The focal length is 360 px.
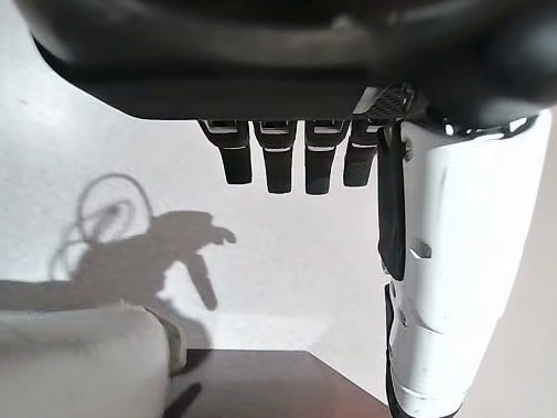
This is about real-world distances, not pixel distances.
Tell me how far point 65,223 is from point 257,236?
299mm

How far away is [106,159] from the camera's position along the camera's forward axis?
599 mm

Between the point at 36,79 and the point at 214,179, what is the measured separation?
0.31 metres

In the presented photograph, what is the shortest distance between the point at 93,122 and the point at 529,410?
42.98 inches

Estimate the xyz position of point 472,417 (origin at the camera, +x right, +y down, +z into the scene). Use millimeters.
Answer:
(410, 440, 726)

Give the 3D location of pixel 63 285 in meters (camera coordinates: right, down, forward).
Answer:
(-0.302, 0.108, 0.529)

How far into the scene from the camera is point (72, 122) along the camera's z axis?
59.4 cm

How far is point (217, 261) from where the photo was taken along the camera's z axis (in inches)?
24.57

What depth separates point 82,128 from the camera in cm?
59.7

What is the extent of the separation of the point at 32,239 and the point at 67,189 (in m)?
0.09

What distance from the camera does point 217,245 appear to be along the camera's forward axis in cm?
63.2

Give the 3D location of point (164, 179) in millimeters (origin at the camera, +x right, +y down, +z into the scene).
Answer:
(-192, -50, 628)

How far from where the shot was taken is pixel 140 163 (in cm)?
61.8

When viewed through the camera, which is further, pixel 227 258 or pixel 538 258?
pixel 538 258

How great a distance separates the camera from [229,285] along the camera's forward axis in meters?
0.62

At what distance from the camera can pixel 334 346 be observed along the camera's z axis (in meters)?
0.66

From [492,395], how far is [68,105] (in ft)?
3.31

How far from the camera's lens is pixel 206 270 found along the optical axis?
613mm

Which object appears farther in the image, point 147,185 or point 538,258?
point 538,258

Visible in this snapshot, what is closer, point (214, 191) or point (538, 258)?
point (214, 191)

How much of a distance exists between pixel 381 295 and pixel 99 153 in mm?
582
